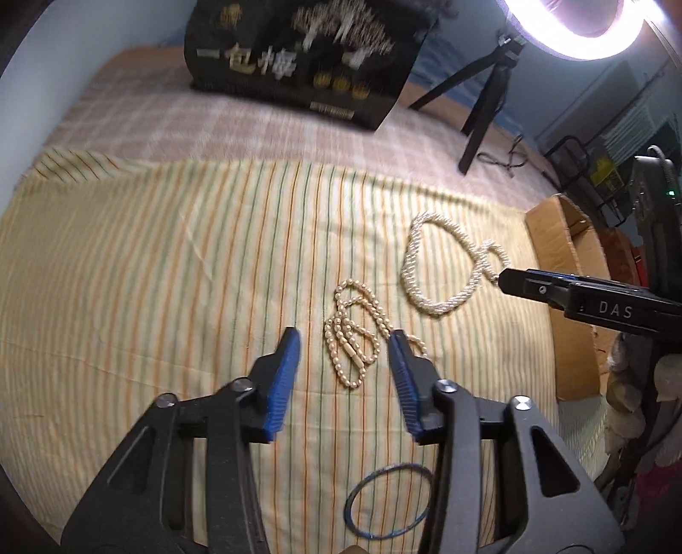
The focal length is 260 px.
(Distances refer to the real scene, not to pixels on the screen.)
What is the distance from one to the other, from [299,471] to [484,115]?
0.391 metres

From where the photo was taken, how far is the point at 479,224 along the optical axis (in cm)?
25.3

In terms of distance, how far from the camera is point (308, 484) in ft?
0.394

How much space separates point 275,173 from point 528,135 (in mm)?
818

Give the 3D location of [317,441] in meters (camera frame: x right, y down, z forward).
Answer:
(-0.014, 0.104, 0.134)

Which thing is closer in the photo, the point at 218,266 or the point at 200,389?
the point at 200,389

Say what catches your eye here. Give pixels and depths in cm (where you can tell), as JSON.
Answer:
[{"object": "dark ring", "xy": [388, 501]}, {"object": "black bag", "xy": [307, 56], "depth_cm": 18.9}, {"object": "striped cloth", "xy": [170, 272], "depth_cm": 14.1}]

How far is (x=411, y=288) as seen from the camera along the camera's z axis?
19.3cm

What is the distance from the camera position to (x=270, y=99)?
23.0cm

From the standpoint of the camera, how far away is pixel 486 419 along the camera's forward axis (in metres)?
0.061

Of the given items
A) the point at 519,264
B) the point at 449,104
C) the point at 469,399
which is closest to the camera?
the point at 469,399

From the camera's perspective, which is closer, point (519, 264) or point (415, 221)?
point (415, 221)

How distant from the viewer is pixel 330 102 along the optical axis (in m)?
0.230

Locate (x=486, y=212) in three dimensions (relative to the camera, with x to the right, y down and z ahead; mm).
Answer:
(164, -64, 261)

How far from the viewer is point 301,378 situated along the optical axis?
0.147 m

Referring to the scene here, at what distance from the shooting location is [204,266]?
15.1cm

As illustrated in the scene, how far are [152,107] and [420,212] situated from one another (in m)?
0.302

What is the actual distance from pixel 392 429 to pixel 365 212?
6.46 inches
